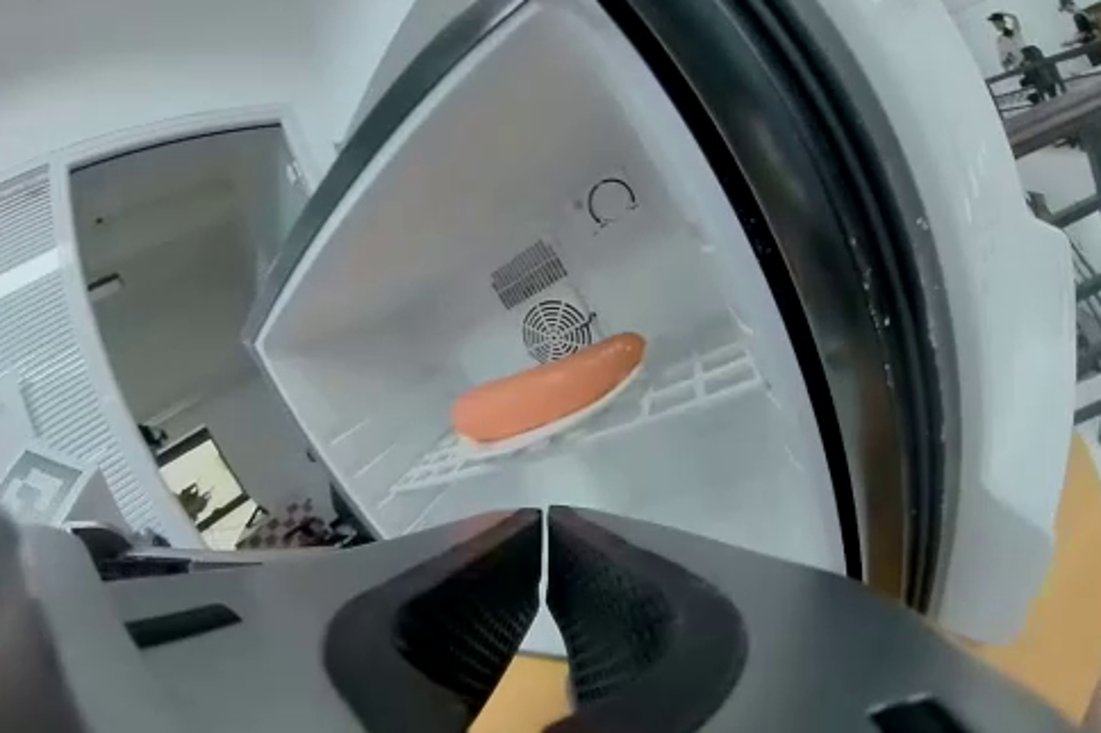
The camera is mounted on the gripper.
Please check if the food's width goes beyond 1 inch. Yep
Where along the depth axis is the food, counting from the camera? 9.7 inches
